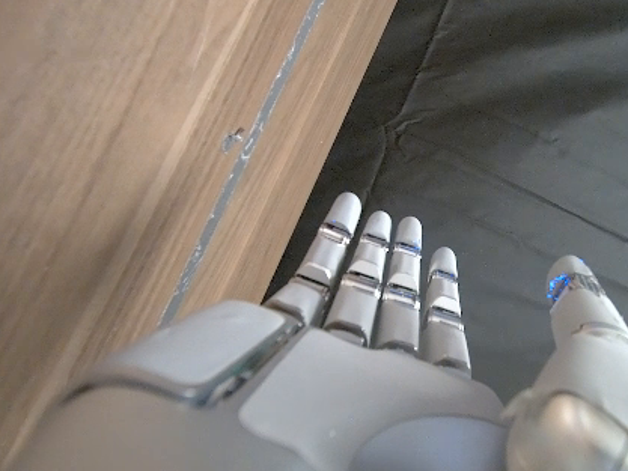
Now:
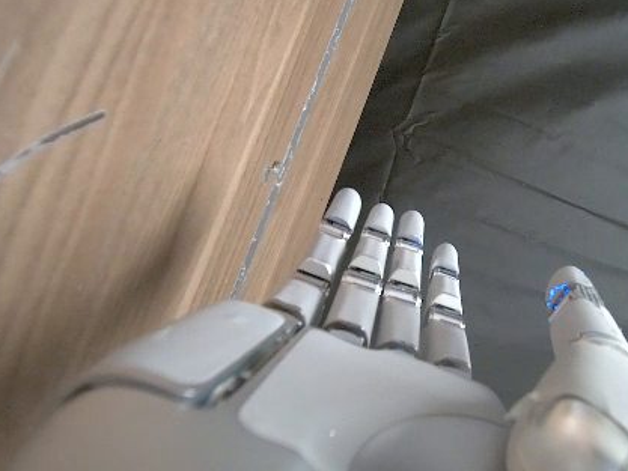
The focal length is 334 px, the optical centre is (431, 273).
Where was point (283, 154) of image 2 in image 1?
[251, 122]
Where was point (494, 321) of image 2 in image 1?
[482, 328]
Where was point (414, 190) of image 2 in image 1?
[405, 188]
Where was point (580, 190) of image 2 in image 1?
[575, 198]
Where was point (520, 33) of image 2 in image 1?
[519, 36]
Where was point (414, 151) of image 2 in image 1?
[406, 147]
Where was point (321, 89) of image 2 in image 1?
[301, 60]
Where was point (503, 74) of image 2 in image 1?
[501, 75]
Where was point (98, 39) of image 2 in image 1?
out of view
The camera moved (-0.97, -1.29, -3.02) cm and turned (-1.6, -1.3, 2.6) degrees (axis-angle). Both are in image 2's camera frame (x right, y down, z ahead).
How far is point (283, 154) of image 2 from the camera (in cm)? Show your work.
In image 1: (251, 122)
Lens distortion: small, but non-square pixels can throw off triangulation
Estimated depth: about 28.6 cm
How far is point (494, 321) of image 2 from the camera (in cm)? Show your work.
In image 1: (482, 328)
Lens distortion: small
Without the rotation = (482, 328) rotated by (1.6, 1.3, -2.6) degrees = (492, 316)
Shift in y = 316 - 321 = -5 px, too small to triangulate
Estimated depth: about 61.9 cm
